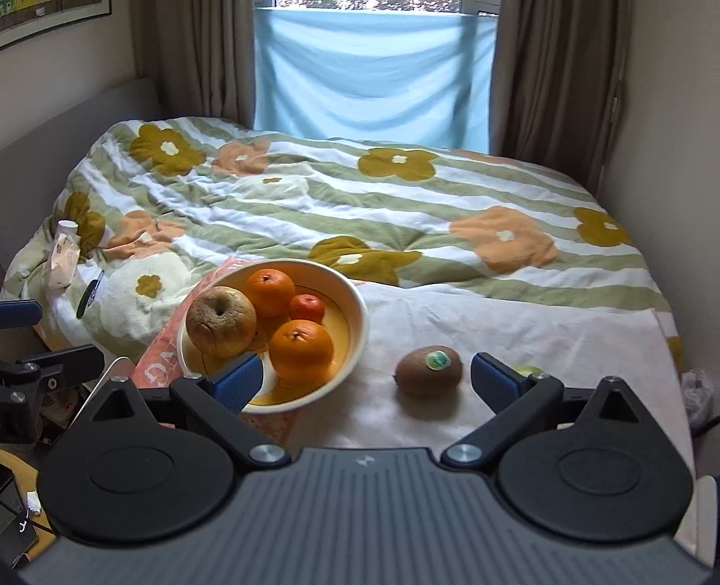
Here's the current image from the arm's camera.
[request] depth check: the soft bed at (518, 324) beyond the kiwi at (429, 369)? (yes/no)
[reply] yes
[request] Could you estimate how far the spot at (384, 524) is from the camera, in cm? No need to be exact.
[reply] 4 cm, roughly.
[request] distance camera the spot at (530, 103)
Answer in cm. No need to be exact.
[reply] Depth: 113 cm.
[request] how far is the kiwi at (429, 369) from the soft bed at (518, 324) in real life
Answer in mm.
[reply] Just about 150 mm.
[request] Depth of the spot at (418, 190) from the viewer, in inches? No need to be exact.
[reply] 38 in from the camera.
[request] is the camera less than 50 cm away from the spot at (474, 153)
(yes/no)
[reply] no
